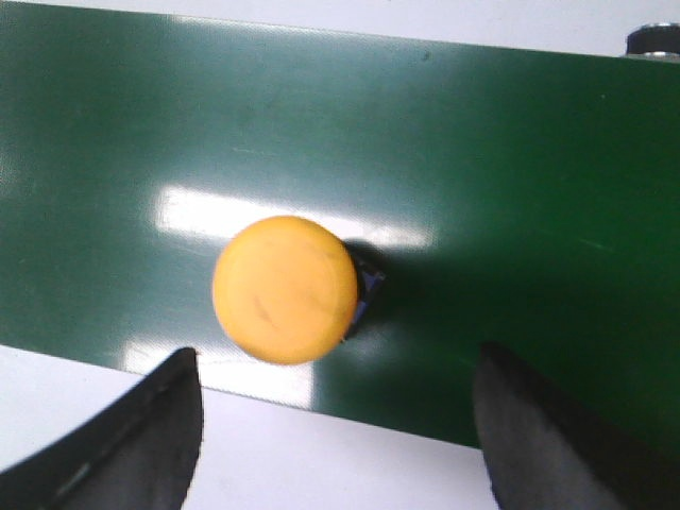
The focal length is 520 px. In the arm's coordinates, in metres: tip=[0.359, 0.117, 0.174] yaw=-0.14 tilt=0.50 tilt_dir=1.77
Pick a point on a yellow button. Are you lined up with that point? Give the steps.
Yellow button: pixel (284, 281)
Spot straight below the gripper: (389, 349)
Offset right in the picture ≈ -0.017 m
Offset up in the picture ≈ 0.024 m
Picture right, in the arm's axes = (cos(yaw), sin(yaw)) = (cos(-0.14), sin(-0.14)) = (0.990, -0.140)
Picture up, in the arm's axes = (-sin(yaw), cos(yaw)) = (0.140, 0.990)
Move = offset right · picture right + offset up · picture up = -0.017 · (0.990, -0.140) + 0.024 · (0.140, 0.990) = (-0.013, 0.026) m
New position = tip + move = (0.359, 0.117) + (-0.013, 0.026) = (0.346, 0.143) m
Distance to move = √((-0.013)² + 0.026²) = 0.029 m
Lined up (within 0.02 m)? 0.029 ≥ 0.02, so no
